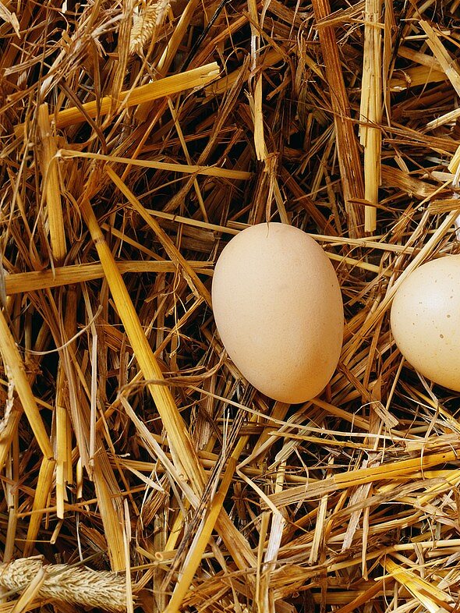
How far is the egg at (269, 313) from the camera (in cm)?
75.3
